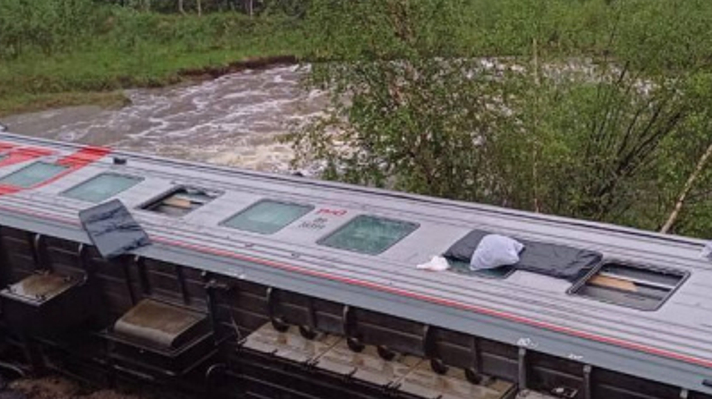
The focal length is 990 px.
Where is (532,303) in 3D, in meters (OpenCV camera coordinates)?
(1.46, 0.86, 8.03)

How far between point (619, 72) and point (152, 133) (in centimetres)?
1872

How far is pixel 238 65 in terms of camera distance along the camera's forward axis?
146ft

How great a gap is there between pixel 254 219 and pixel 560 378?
4.44m

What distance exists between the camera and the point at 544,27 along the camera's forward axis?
15.7 meters

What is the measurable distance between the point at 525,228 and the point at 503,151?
15.7ft

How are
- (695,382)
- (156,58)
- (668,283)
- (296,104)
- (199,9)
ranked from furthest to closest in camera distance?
(199,9) > (156,58) > (296,104) > (668,283) > (695,382)

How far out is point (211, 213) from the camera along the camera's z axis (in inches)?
435

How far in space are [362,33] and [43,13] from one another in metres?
34.8

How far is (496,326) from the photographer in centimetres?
787

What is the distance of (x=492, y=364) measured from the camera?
25.9ft

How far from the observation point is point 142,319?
33.0 ft

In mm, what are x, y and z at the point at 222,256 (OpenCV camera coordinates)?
(-1300, 567, 9869)

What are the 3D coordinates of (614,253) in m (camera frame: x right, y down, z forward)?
(2.37, 0.49, 8.87)

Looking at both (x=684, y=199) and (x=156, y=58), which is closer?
(x=684, y=199)

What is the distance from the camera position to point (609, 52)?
1591 centimetres

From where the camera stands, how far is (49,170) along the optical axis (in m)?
13.1

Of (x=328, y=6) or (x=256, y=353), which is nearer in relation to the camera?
(x=256, y=353)

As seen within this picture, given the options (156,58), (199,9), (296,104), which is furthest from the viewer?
(199,9)

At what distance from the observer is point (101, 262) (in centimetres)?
1072

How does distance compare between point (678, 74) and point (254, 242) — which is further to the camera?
point (678, 74)

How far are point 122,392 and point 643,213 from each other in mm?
8271

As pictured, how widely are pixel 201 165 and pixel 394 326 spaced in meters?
5.08
